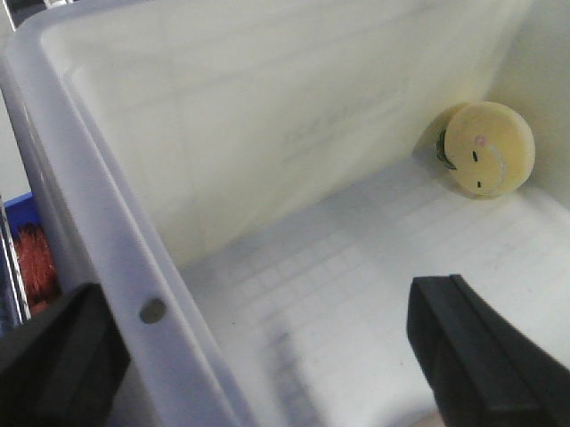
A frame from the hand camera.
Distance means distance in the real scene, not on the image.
### What's the distance between the spot at (31, 320) and the spot at (339, 124)?
approximately 27.1 centimeters

### Between the spot at (419, 40) and the spot at (243, 278), what's closest to the camera?
the spot at (419, 40)

### If you stretched a string from the spot at (387, 325) straight to the spot at (248, 296), how long would it be?
approximately 11.0 centimeters

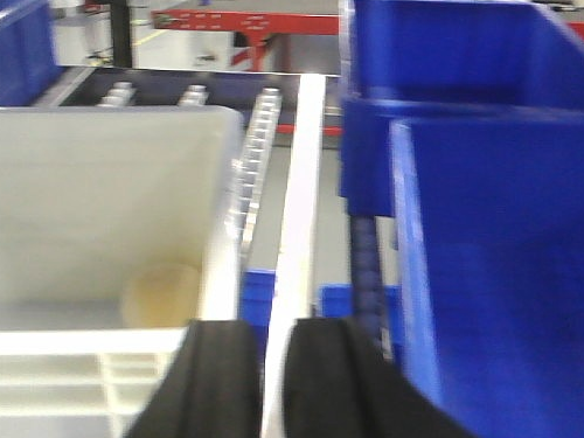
### What's the distance between the spot at (543, 19) and the spot at (326, 338)?
approximately 107.3 centimeters

### Between the spot at (575, 145) and the spot at (254, 134), what's closest to the camera?
the spot at (575, 145)

### If you stretched a string from the spot at (171, 77) straight to the spot at (13, 396), how long would it be?
approximately 96.5 centimeters

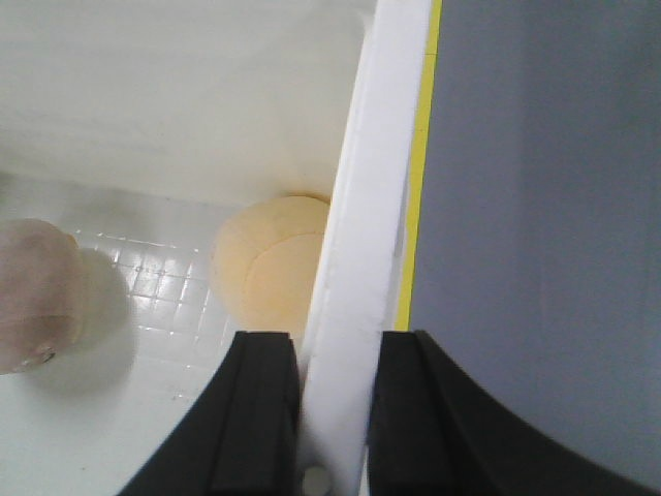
### What's the distance between the spot at (167, 363) and the spot at (358, 32)?
approximately 25.0 centimeters

### If you stretched a string from the spot at (65, 268) straight to the spot at (207, 272), how long would it be?
approximately 10.0 centimeters

